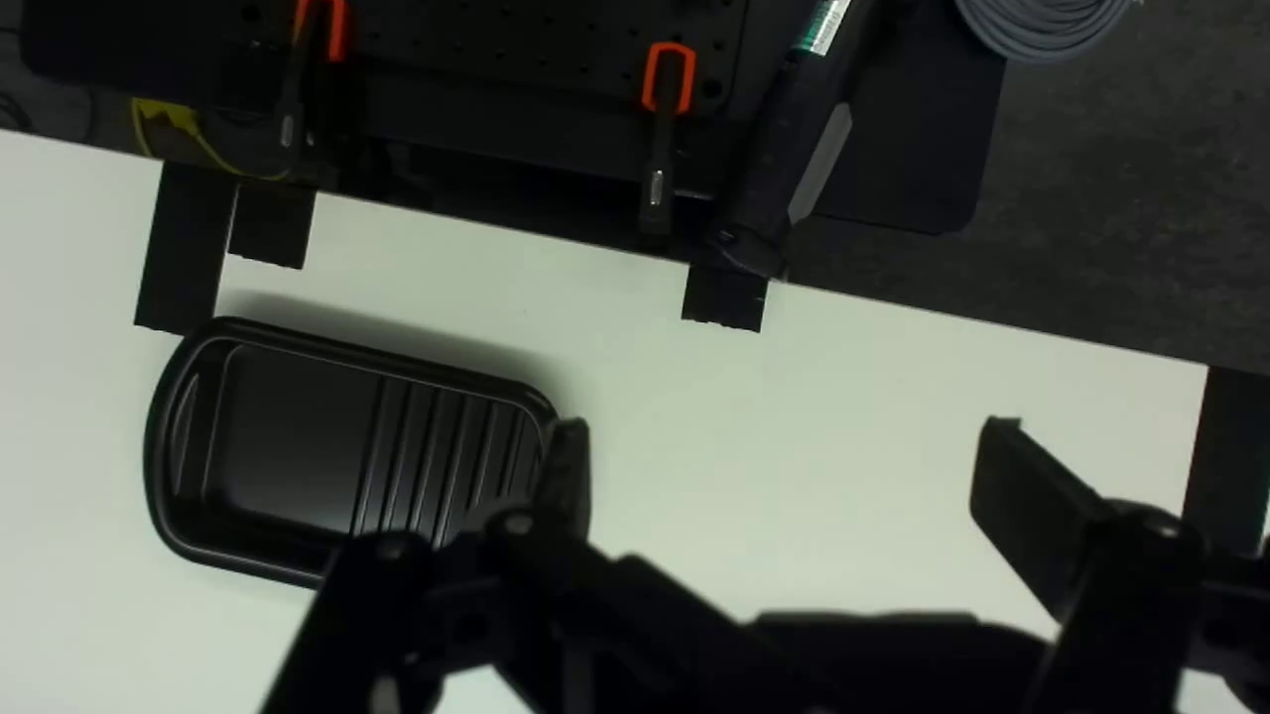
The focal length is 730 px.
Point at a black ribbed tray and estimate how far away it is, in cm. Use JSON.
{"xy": [323, 439], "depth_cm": 46.6}
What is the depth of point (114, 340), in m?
0.470
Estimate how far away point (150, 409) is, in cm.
44.3
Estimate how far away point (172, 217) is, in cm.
46.4
